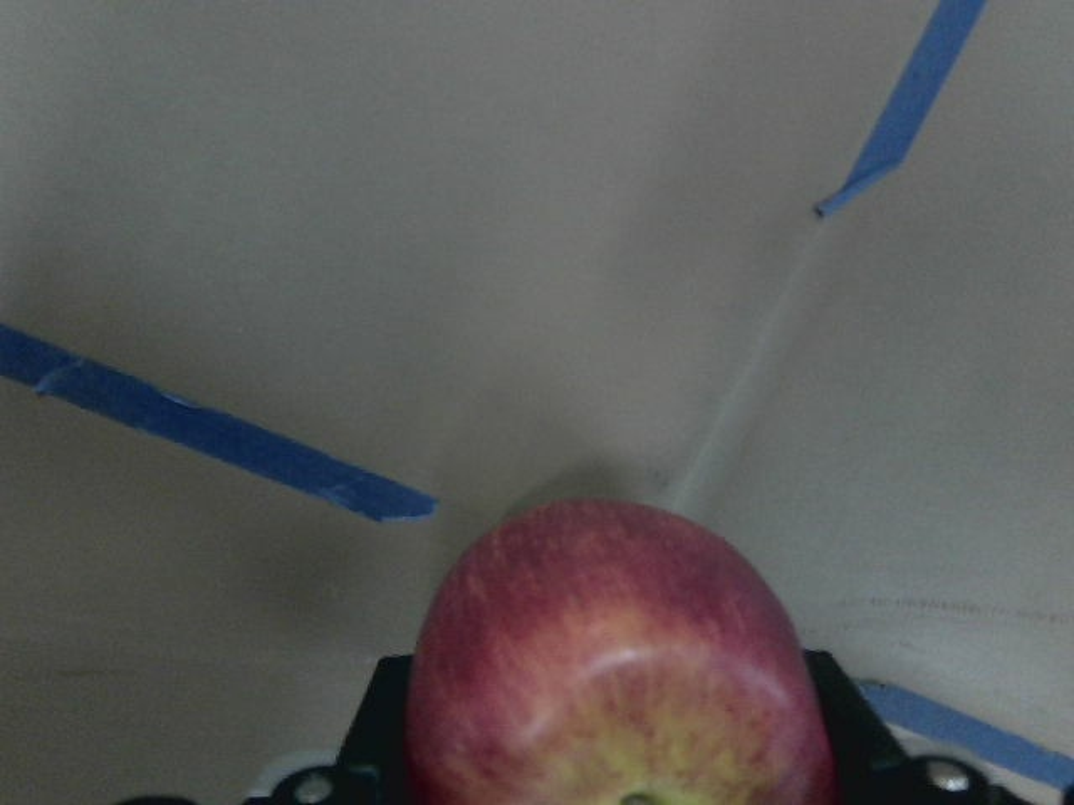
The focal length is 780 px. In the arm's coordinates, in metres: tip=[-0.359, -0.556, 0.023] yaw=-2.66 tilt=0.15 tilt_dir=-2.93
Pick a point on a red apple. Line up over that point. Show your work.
Red apple: at (609, 661)
Going straight down, the gripper lands at: (578, 631)
Offset right in the picture ≈ -0.008 m, after correcting for the viewing angle (in raw pixels, the point is right of the landing spot)
Offset up in the picture ≈ 0.026 m, after correcting for the viewing angle (in raw pixels, the point is below the landing spot)
Picture right, in the arm's axes = (cos(yaw), sin(yaw)) = (cos(-2.66), sin(-2.66)) = (-0.886, -0.463)
Picture up, in the arm's axes = (-sin(yaw), cos(yaw)) = (0.463, -0.886)
Move = offset right × picture right + offset up × picture up = -0.008 × (-0.886, -0.463) + 0.026 × (0.463, -0.886) = (0.019, -0.019) m
Goal = tip + move = (-0.359, -0.556) + (0.019, -0.019) = (-0.340, -0.575) m
Length of the move = √(0.019² + (-0.019)²) = 0.027 m
Lined up before the move (within 0.02 m)? 0.027 ≥ 0.02, so no
